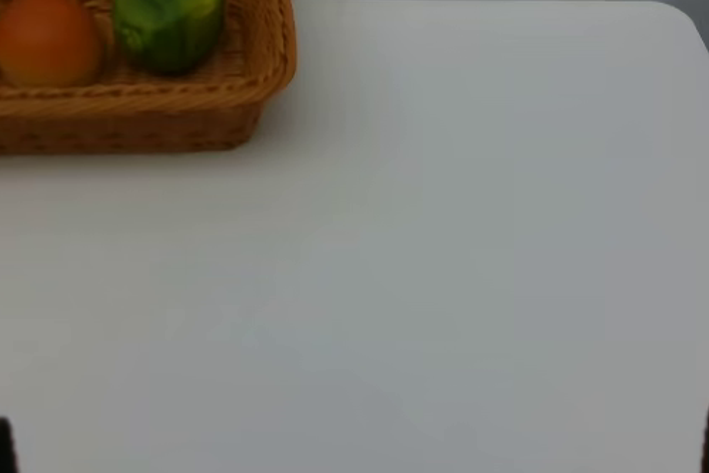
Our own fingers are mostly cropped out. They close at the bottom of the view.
<question>Work out where to send the fingers, relative to themselves, to reach the green fruit.</question>
<answer>99 millimeters left, 2 millimeters up and 429 millimeters forward</answer>
